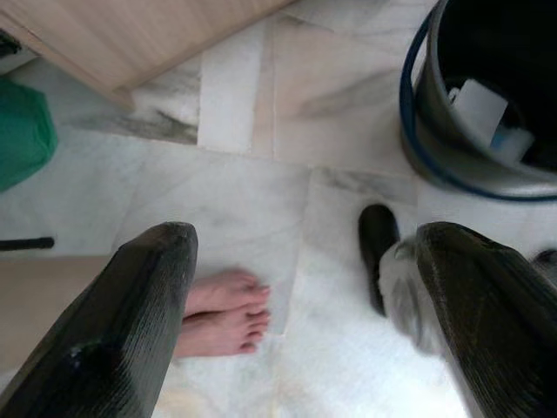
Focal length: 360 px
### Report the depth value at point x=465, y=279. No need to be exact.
Approx. 0.08 metres.

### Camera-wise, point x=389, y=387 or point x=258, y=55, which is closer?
Point x=389, y=387.

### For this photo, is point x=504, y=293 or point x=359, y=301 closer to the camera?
Point x=504, y=293.

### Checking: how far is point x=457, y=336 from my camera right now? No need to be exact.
Approx. 0.08 metres.

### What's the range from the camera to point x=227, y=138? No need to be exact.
Approx. 0.69 metres.

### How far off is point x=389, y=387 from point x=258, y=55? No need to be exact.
Approx. 0.66 metres.

